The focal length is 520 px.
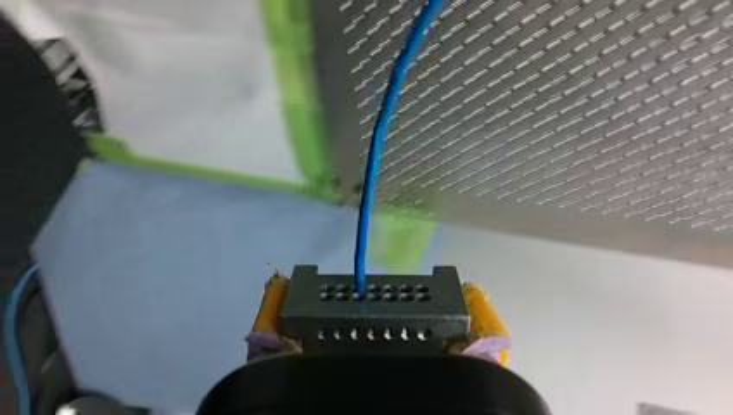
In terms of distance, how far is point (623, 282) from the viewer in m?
0.787

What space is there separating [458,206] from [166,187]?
0.443 metres

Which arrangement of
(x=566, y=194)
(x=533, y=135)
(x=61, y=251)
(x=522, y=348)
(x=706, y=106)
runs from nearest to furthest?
(x=706, y=106) < (x=533, y=135) < (x=566, y=194) < (x=61, y=251) < (x=522, y=348)

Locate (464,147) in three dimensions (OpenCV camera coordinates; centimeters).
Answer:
(9.2, -7.2, 50.1)

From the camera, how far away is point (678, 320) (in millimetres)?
800

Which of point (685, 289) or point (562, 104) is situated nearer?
point (562, 104)

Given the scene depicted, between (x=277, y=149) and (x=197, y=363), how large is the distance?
51.4 centimetres

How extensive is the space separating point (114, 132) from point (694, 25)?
24.52 inches

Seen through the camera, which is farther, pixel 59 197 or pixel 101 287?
pixel 101 287

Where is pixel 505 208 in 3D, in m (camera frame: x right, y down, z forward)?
(0.145, -0.015, 0.553)

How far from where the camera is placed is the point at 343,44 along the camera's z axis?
44.4 centimetres

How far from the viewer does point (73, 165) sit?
2.294ft

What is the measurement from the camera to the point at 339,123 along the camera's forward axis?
0.521 m

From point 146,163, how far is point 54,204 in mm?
134

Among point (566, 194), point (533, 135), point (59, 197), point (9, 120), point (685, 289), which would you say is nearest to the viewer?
point (533, 135)

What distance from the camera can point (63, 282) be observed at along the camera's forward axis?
0.867 metres

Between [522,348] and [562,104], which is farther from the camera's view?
[522,348]

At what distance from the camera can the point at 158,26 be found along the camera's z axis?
502mm

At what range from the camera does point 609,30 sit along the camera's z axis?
1.222 ft

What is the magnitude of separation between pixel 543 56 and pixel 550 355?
0.661 m

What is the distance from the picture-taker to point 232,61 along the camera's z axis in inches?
19.64

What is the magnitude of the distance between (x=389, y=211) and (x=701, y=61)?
0.338 m

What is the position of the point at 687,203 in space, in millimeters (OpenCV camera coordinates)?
(292, -17, 479)
